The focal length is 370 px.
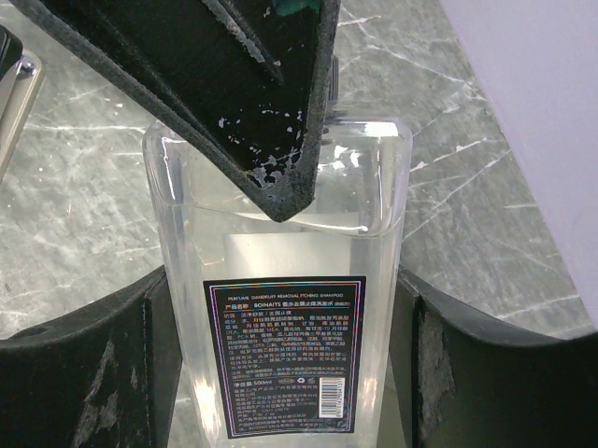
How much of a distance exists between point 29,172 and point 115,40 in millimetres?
377

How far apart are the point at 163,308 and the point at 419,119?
0.480 meters

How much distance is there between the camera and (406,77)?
0.520 m

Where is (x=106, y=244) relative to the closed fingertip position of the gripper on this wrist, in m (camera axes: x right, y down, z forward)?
(-0.200, 0.006, 0.220)

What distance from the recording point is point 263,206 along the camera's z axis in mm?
92

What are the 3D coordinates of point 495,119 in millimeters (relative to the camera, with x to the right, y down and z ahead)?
(290, -157, 557)

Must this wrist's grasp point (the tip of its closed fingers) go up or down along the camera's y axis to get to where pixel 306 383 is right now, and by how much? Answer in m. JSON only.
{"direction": "down", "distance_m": 0.038}

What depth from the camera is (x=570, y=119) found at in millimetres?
470

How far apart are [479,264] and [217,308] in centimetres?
47.5

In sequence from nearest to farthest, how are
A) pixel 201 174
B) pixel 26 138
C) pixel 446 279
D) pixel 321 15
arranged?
1. pixel 321 15
2. pixel 201 174
3. pixel 26 138
4. pixel 446 279

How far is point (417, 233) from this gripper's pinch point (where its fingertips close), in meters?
0.363

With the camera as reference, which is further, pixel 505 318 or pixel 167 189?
pixel 505 318

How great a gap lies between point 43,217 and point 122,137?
11.2cm

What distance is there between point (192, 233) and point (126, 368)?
1.50 inches

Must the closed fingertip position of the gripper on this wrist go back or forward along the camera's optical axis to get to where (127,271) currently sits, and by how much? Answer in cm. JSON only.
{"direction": "forward", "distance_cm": 22.2}

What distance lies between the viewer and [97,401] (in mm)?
74

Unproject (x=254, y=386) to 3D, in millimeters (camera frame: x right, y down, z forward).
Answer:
(-17, 55, 122)

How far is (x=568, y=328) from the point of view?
20.92 inches

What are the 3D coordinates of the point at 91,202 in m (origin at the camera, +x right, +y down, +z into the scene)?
(-0.219, -0.020, 0.372)

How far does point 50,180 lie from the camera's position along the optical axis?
365mm

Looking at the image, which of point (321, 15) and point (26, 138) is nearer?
point (321, 15)

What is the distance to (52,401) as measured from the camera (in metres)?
0.062

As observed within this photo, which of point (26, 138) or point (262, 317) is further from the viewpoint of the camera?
point (26, 138)

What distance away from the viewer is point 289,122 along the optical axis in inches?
3.23

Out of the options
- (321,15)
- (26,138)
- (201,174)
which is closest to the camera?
(321,15)

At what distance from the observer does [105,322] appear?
0.083 metres
